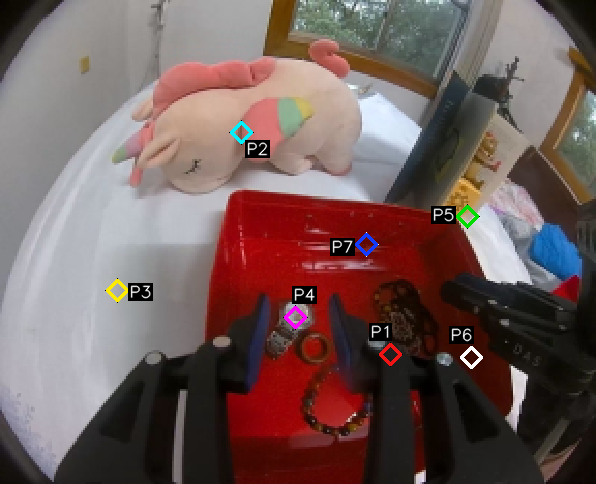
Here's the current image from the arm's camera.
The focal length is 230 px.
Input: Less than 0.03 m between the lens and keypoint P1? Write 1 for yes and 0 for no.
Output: 0
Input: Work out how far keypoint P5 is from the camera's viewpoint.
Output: 0.346 m.
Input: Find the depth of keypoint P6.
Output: 0.168 m.
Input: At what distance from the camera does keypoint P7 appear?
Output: 0.253 m.
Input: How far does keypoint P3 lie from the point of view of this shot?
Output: 0.172 m.
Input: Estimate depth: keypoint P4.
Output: 0.181 m.
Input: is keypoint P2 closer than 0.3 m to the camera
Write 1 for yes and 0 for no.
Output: 1
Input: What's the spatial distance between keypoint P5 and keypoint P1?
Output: 0.410 m.
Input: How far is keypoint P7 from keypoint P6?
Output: 0.181 m.
